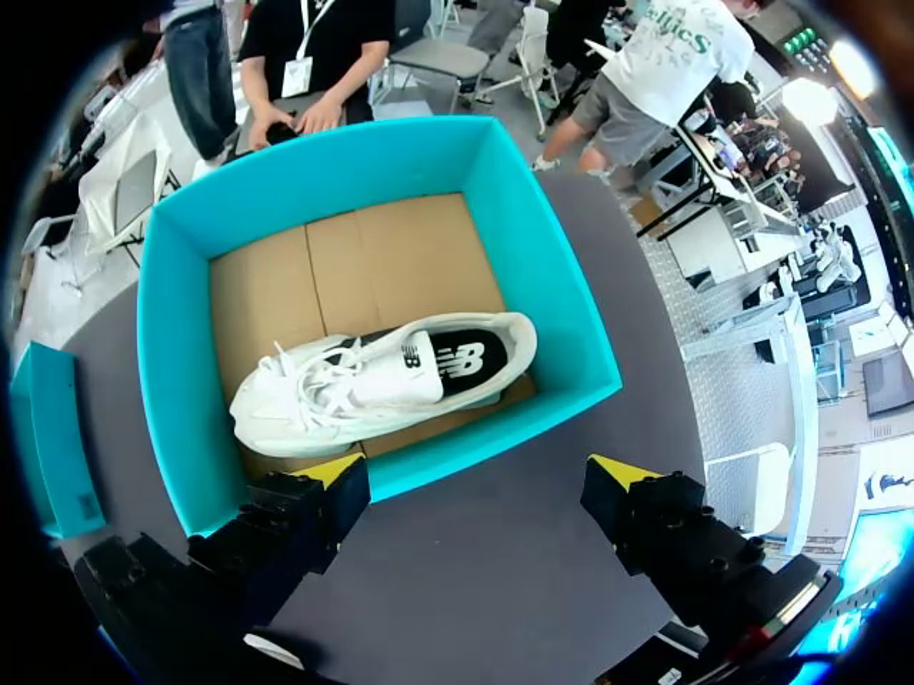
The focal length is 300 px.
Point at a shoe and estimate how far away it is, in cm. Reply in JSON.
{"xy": [337, 391], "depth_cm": 20.7}
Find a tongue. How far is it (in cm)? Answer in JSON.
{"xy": [402, 377], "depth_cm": 21.1}
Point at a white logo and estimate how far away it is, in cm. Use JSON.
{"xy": [461, 363], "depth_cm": 28.6}
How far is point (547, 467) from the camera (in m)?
0.34
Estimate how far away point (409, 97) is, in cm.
134.3
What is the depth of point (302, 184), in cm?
23.7
